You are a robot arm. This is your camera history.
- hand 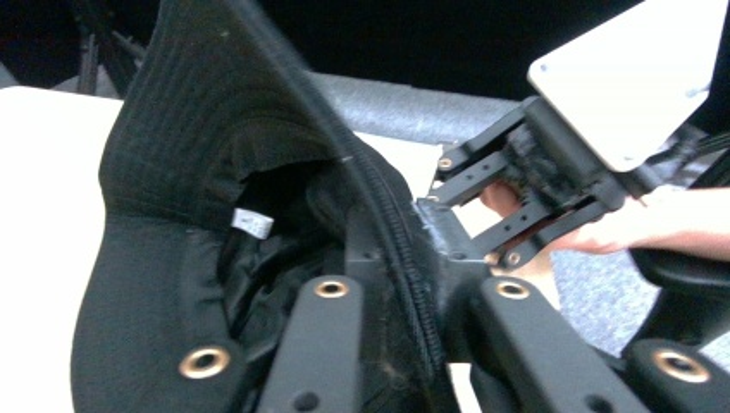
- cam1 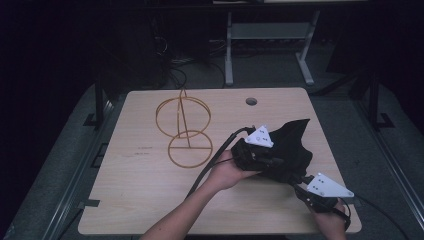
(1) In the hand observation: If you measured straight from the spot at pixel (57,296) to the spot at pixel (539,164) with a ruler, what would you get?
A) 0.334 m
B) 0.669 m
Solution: A) 0.334 m
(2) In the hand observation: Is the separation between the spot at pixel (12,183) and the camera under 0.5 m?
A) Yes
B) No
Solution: A) Yes
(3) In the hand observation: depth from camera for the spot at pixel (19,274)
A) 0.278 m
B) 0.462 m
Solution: A) 0.278 m
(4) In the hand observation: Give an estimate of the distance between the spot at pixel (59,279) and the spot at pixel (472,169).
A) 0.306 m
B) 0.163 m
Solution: A) 0.306 m
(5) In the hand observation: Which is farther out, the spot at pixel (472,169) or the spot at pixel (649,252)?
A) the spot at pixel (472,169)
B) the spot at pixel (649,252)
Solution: B) the spot at pixel (649,252)
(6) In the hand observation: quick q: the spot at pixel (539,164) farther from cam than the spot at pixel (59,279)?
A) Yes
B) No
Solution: B) No
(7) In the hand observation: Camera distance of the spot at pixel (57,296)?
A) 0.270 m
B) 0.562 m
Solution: A) 0.270 m
